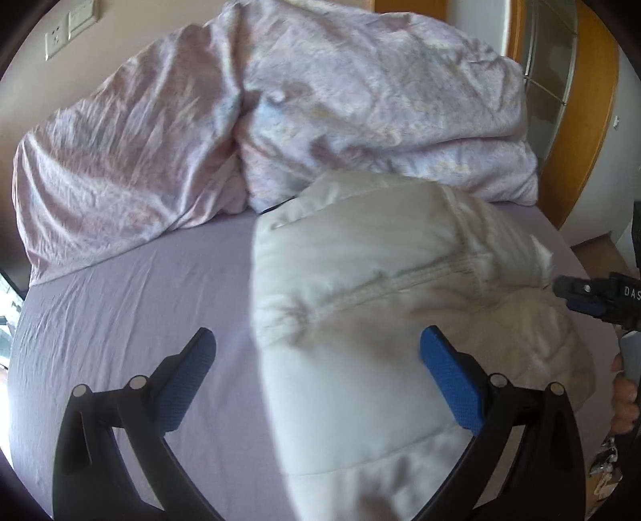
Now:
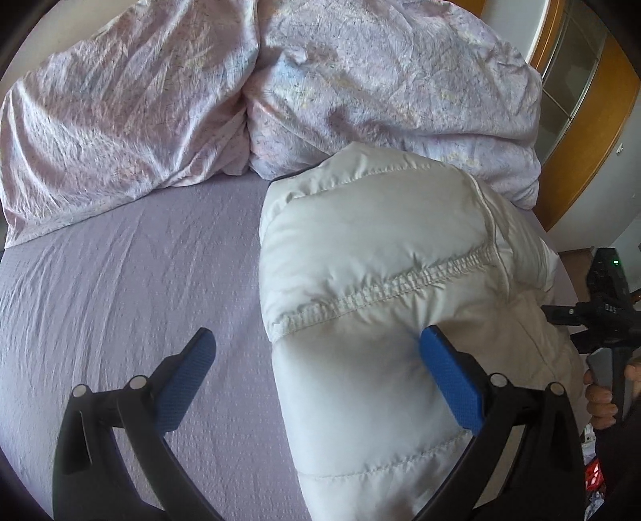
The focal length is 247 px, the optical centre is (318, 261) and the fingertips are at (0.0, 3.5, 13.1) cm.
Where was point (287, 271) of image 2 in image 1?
[266, 291]
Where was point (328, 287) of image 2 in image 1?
[299, 302]
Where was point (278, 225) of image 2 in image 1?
[261, 252]
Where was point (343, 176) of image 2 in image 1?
[316, 204]
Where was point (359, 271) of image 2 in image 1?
[322, 287]
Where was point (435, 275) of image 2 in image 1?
[397, 285]
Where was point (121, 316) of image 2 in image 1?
[139, 342]
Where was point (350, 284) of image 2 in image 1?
[315, 299]
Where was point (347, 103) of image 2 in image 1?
[325, 133]
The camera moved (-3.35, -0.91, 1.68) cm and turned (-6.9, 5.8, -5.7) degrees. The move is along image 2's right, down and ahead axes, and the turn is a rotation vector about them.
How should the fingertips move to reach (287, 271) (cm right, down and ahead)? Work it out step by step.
Match in image 1: (266, 291)
Lens distortion: small
Without the rotation = (266, 291) rotated by (6.9, -5.8, 5.7) degrees = (238, 255)
Parallax in x = 238 - 287 = -49 px
Pixels from centre = 238 - 318 = -80 px
Depth = (focal length · move right - pixels from centre · move ahead) / parallax = (247 · (-3.35) - (-80) · 1.68) / (-49) = (-827.45 - (-134.4)) / (-49) = -693.05 / (-49) = 14.1 cm
Right of the camera = (x - centre x) · depth / focal length = (287 - 318) · 14.1 / 247 = -1.8 cm
Down from the camera = (y - centre y) · depth / focal length = (271 - 261) · 14.1 / 247 = 0.6 cm
From the fingertips = (right, down, depth) - fingertips = (-1.8, 0.6, 14.1) - (0.0, 3.5, 13.1) = (-1.8, -2.9, 1.0) cm
Would the fingertips close on that exact spot? no
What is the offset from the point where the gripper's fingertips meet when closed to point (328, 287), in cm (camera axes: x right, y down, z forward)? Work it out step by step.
Match in image 1: (299, 302)
Lens distortion: small
Without the rotation = (299, 302) rotated by (6.9, -5.8, 5.7) degrees = (271, 269)
Parallax in x = 271 - 328 = -57 px
Pixels from centre = 271 - 318 = -47 px
Depth = (focal length · move right - pixels from centre · move ahead) / parallax = (247 · (-3.35) - (-47) · 1.68) / (-57) = (-827.45 - (-78.96)) / (-57) = -748.49 / (-57) = 13.1 cm
Right of the camera = (x - centre x) · depth / focal length = (328 - 318) · 13.1 / 247 = 0.5 cm
Down from the camera = (y - centre y) · depth / focal length = (287 - 261) · 13.1 / 247 = 1.4 cm
From the fingertips = (right, down, depth) - fingertips = (0.5, 1.4, 13.1) - (0.0, 3.5, 13.1) = (0.5, -2.1, 0.0) cm
Would the fingertips close on that exact spot? no
